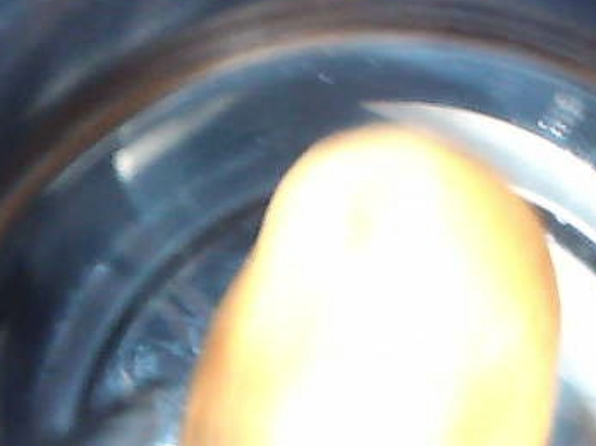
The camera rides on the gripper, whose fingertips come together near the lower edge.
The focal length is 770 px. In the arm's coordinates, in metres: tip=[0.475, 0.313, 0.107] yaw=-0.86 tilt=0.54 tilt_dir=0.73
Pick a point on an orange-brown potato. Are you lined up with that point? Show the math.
Orange-brown potato: pixel (371, 386)
Where the gripper would land: (390, 432)
Error right in the picture ≈ -0.003 m
Error up in the picture ≈ 0.008 m
Picture right, in the arm's axes = (cos(yaw), sin(yaw)) = (cos(-0.86), sin(-0.86)) = (0.652, -0.758)
Picture up, in the arm's axes = (-sin(yaw), cos(yaw)) = (0.758, 0.652)
Move = error right * picture right + error up * picture up = -0.003 * (0.652, -0.758) + 0.008 * (0.758, 0.652) = (0.004, 0.007) m
Target = tip + move = (0.475, 0.313) + (0.004, 0.007) = (0.479, 0.320) m
Length of the move = sqrt(0.004^2 + 0.007^2) = 0.008 m
Lined up (within 0.02 m)? 0.008 < 0.02, so yes
